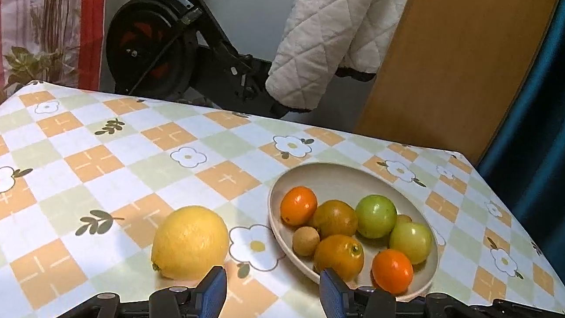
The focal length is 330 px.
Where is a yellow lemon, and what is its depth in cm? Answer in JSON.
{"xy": [192, 241], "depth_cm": 23.2}
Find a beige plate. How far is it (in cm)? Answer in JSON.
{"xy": [348, 184], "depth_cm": 40.5}
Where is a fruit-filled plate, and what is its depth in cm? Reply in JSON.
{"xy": [299, 208], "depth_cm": 32.0}
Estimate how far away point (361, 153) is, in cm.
50.9
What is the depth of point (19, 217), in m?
0.247
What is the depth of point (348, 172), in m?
0.405
